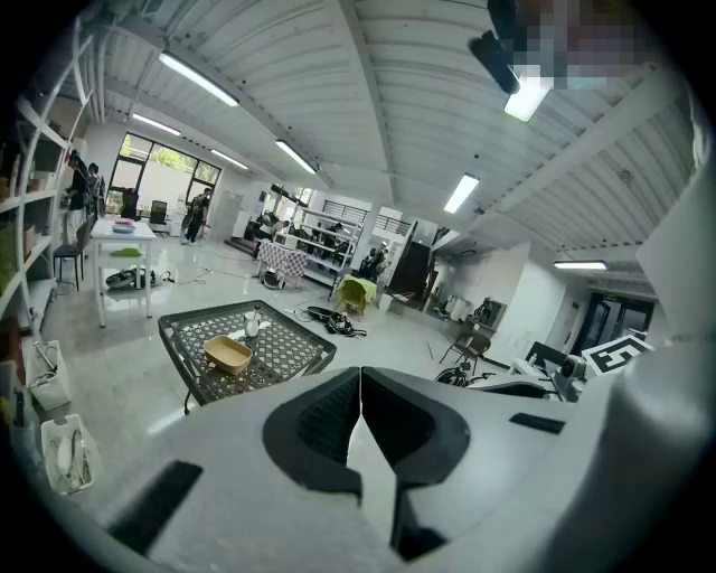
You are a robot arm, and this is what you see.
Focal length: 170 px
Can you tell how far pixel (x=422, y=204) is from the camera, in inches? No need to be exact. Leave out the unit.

141

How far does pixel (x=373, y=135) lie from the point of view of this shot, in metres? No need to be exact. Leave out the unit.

1.94

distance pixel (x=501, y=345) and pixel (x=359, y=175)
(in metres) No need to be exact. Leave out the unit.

4.79

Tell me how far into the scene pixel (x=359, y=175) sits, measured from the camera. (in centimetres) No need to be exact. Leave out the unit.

326

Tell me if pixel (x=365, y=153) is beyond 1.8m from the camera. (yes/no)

Yes

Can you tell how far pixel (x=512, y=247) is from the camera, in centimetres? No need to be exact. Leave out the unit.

322

